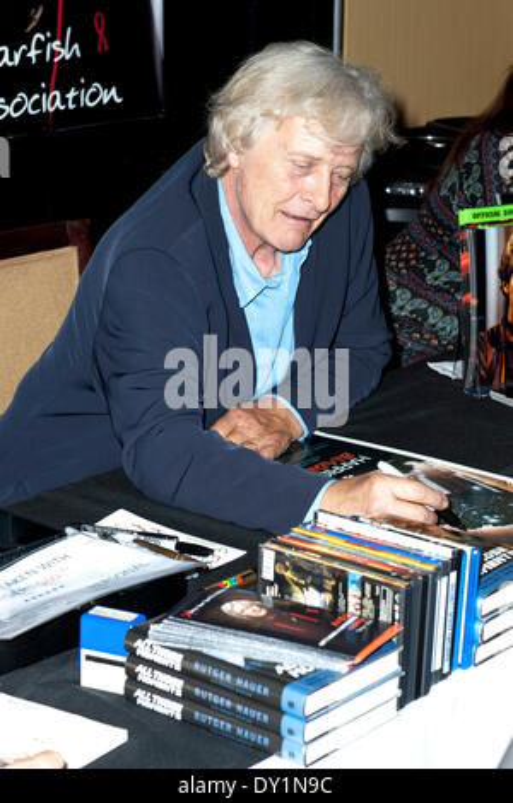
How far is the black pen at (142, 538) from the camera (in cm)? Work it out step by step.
Opposite edges: (68, 527), (213, 555)
Physical size across the view ≈ 18.5 cm
Size in pixels = sqrt((213 - 68)^2 + (555 - 527)^2) = 148 px
Focal length ≈ 1080 px
Depth = focal length * physical size / size in pixels = 1080 * 18.5 / 148 = 135.0 cm
